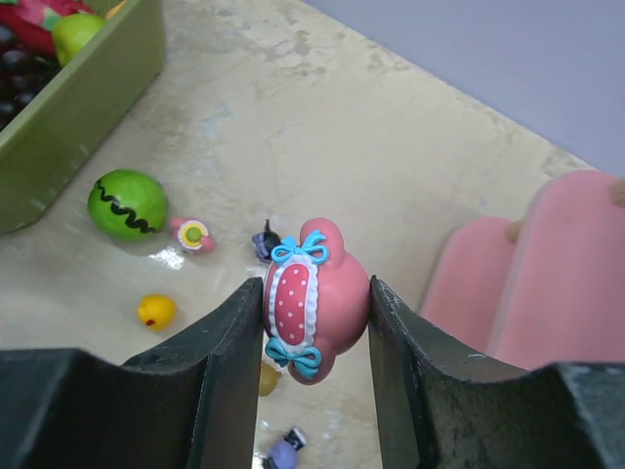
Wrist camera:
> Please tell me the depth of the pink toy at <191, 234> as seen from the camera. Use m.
About 0.431 m.
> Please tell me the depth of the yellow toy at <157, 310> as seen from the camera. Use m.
About 0.408 m.
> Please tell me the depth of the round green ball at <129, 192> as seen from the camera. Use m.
About 0.404 m.
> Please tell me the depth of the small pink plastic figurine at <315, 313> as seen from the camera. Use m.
About 0.121 m.
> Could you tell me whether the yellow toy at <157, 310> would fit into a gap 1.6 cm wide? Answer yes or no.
no
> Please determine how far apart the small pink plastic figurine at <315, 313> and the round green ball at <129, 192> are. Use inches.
Just about 14.0 in.
